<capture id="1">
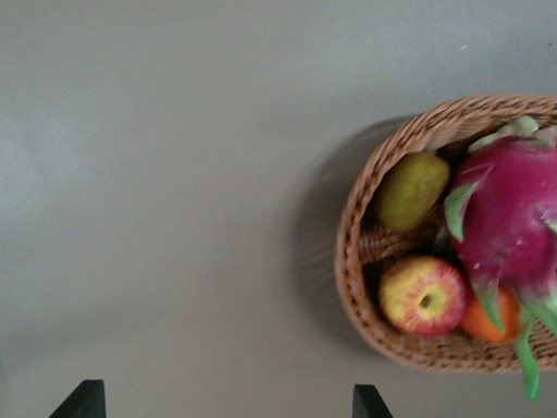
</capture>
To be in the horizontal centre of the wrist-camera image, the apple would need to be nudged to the left.
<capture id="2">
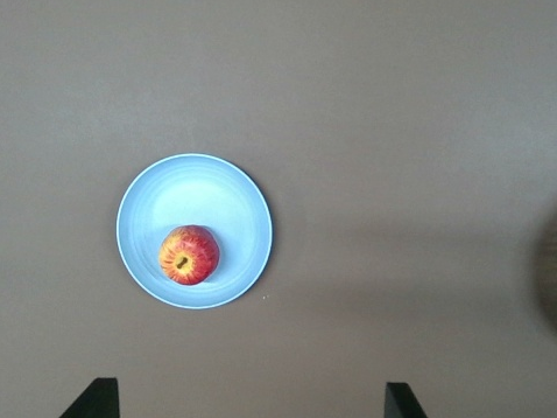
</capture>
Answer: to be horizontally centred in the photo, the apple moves right.
